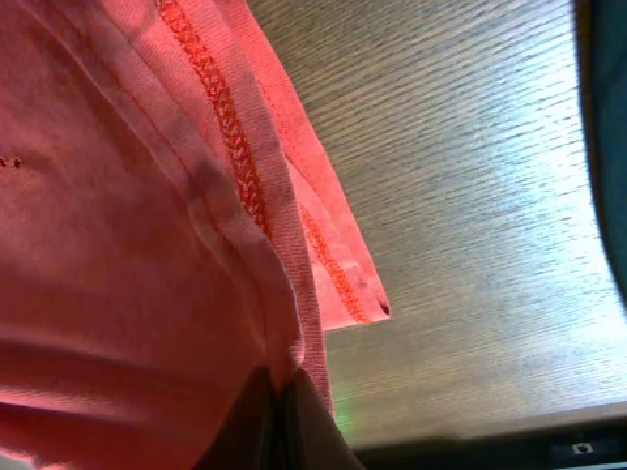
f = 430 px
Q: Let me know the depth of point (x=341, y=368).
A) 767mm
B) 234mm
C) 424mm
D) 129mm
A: B) 234mm
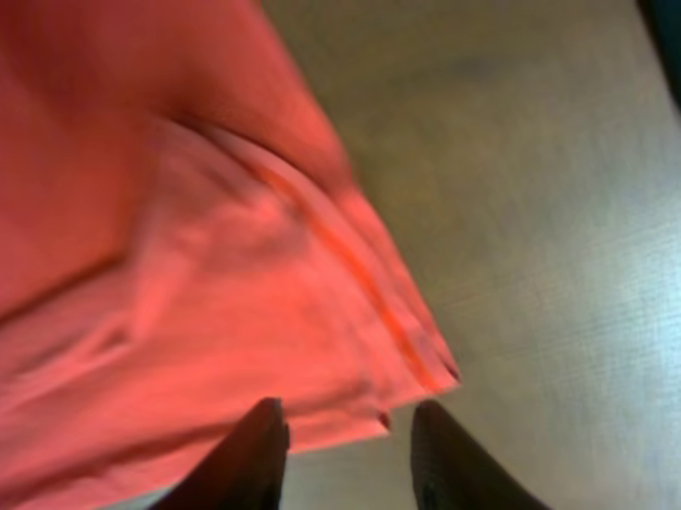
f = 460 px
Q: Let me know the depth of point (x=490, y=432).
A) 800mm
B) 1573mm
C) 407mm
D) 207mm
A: D) 207mm
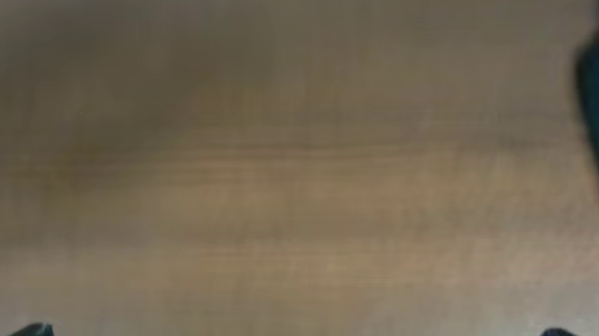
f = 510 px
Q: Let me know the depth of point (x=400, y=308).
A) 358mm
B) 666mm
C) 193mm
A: A) 358mm
